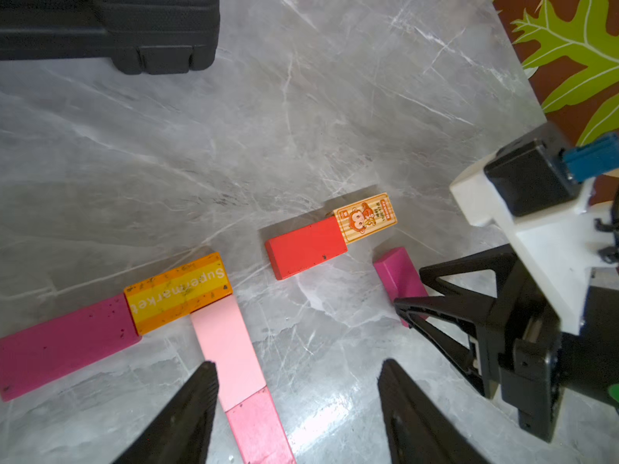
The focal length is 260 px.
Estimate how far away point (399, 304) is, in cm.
21.6
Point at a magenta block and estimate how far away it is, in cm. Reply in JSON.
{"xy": [61, 348], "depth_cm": 13.7}
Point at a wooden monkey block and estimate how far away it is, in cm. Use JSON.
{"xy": [367, 217], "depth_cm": 22.4}
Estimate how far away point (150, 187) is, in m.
0.18
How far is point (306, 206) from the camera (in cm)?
22.2
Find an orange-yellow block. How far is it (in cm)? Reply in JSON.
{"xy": [180, 291], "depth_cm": 16.3}
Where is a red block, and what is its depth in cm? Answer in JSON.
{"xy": [306, 246], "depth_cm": 19.9}
